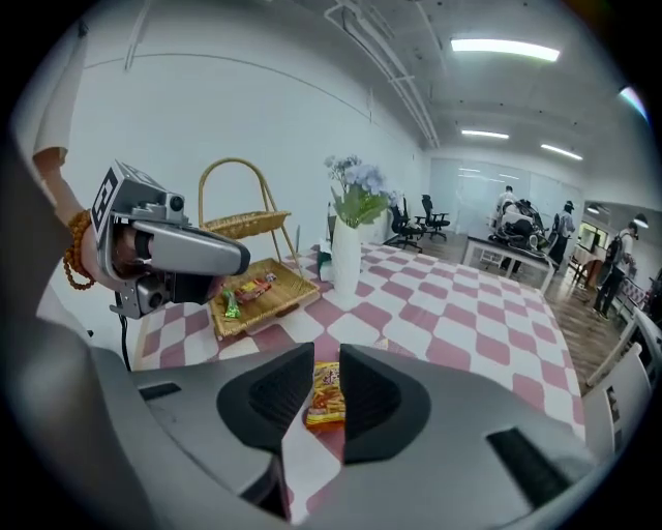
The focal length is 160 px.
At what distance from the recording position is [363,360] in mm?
77

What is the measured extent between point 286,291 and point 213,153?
40.27 inches

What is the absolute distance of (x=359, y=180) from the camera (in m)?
0.275

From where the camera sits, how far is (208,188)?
773 millimetres

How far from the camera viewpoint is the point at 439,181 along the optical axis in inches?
141.77

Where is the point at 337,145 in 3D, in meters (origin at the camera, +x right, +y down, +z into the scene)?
(0.102, -1.252, 1.408)

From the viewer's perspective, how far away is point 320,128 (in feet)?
3.928

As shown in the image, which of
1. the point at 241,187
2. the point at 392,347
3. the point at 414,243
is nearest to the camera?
the point at 392,347

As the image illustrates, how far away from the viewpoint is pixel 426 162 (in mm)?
3623

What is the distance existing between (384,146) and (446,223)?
2.218m

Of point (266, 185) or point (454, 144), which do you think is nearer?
point (266, 185)

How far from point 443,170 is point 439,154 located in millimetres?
473

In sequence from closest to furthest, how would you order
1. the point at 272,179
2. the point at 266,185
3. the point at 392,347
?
the point at 392,347 < the point at 266,185 < the point at 272,179

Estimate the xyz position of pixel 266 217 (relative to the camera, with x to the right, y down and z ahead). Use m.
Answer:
(-0.105, -0.079, 0.250)

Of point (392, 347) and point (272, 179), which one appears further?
point (272, 179)

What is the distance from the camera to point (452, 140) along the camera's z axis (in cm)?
287.3

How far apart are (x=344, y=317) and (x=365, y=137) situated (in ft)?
7.442

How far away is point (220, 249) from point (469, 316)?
472 millimetres

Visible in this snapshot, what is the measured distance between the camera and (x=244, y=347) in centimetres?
25.5

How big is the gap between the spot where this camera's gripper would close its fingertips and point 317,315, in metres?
0.242

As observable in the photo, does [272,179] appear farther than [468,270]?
Yes

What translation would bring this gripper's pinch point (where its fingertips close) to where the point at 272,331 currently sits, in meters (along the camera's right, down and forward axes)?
(-0.107, 0.086, 0.189)

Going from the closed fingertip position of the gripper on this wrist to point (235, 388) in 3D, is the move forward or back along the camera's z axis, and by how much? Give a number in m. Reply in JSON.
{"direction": "back", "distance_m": 0.056}

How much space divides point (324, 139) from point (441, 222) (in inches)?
123.64

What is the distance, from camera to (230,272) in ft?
0.373

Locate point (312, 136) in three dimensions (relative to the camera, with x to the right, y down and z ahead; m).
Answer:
(-0.137, -1.160, 1.173)

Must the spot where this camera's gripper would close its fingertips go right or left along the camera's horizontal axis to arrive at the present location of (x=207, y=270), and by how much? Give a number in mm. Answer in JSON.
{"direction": "left", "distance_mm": 87}
